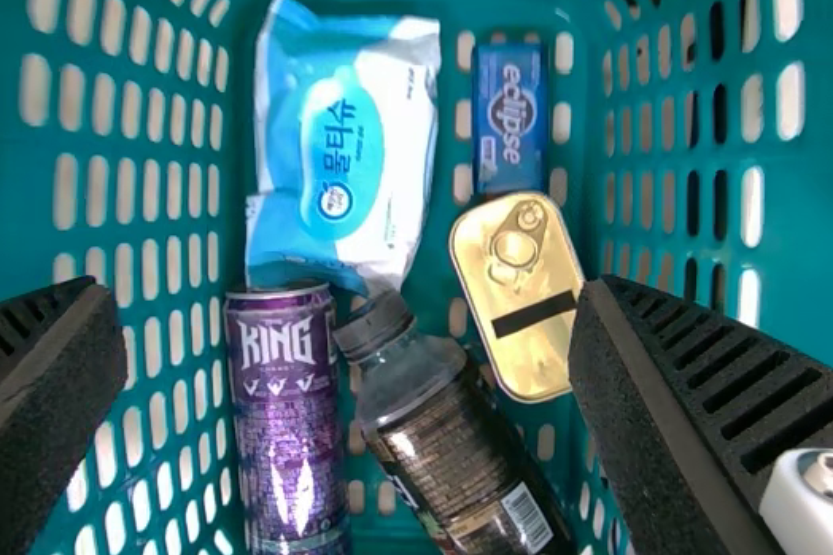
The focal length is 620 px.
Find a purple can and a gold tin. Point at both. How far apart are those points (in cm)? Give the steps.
Purple can: at (283, 353), depth ~ 30.0 cm
Gold tin: at (512, 253), depth ~ 30.0 cm
Difference in the image plane ~ 12.1 cm
Depth difference = 30.0 - 30.0 = 0.0 cm
Straight-line distance = sqrt(difference in the image plane**2 + depth difference**2) = sqrt(12.1**2 + 0.0**2) = 12.1 cm
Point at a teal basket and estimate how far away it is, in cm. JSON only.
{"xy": [75, 10], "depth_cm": 20.6}
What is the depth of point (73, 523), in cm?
21.9
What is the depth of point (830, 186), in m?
0.17
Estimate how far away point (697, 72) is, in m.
0.23
